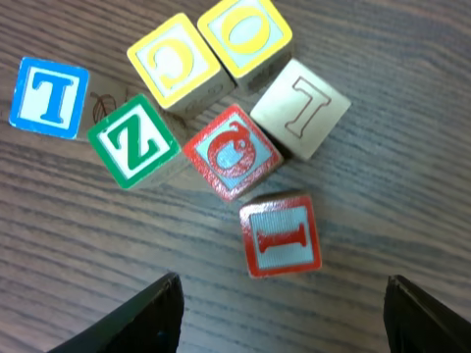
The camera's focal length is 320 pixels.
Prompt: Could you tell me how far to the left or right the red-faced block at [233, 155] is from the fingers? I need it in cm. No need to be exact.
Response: 2 centimeters to the left.

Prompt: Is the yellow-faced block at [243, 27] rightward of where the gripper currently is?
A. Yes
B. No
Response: B.

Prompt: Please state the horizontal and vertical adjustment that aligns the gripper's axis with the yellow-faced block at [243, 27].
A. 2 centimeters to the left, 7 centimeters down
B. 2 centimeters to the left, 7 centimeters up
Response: B.

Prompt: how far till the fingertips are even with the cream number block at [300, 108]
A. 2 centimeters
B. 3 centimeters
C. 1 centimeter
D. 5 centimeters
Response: D.

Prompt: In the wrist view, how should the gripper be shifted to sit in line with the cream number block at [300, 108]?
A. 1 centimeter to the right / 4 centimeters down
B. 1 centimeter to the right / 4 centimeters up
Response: B.

